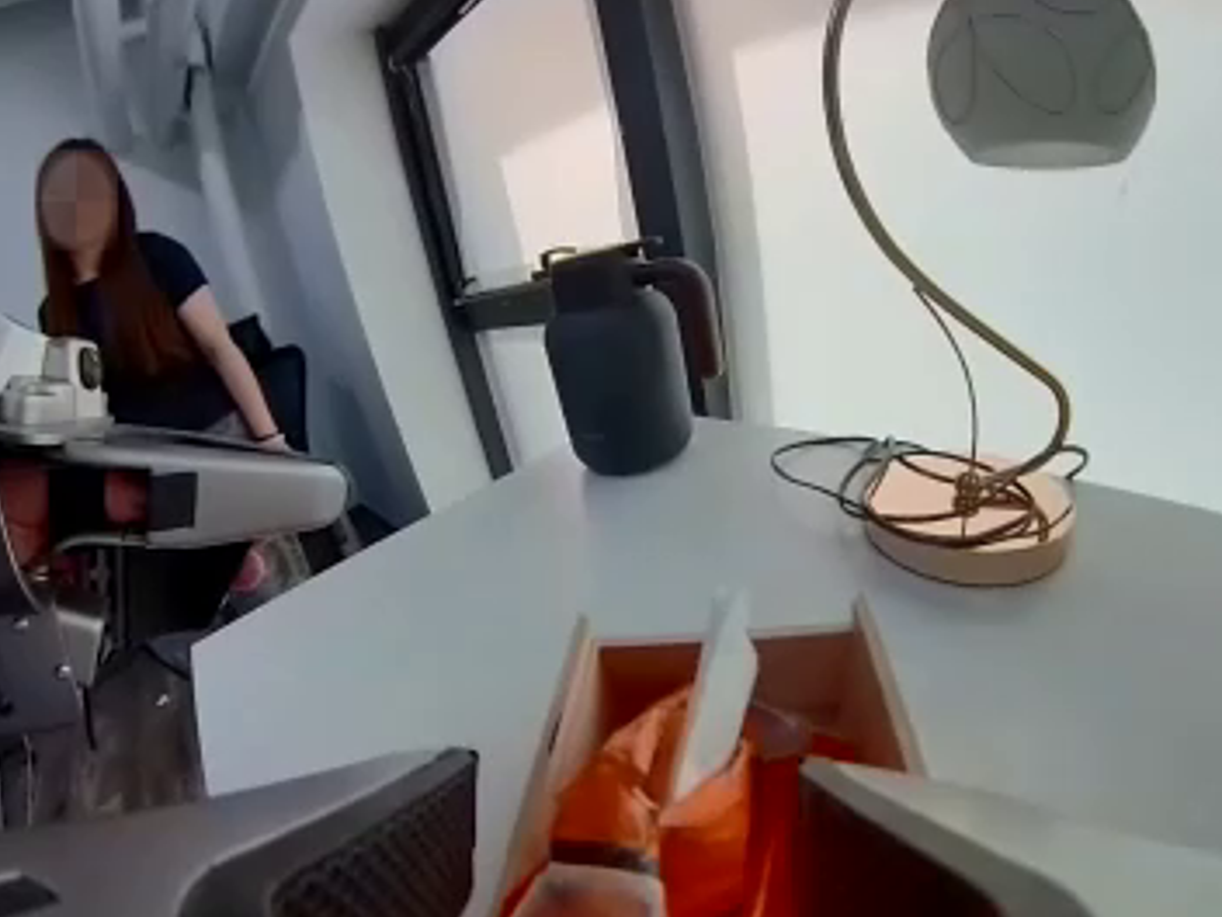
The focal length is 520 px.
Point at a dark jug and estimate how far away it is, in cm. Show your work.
Location: (637, 345)
Endpoints: (620, 249), (650, 466)
Size in the image = sqrt((650 - 620)^2 + (466 - 249)^2) = 219 px
Physical size: about 21.0 cm
Distance = focal length * physical size / size in the image = 520 * 21.0 / 219 = 49.9 cm
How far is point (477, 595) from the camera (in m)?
0.40
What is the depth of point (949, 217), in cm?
60.4
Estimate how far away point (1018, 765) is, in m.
0.19
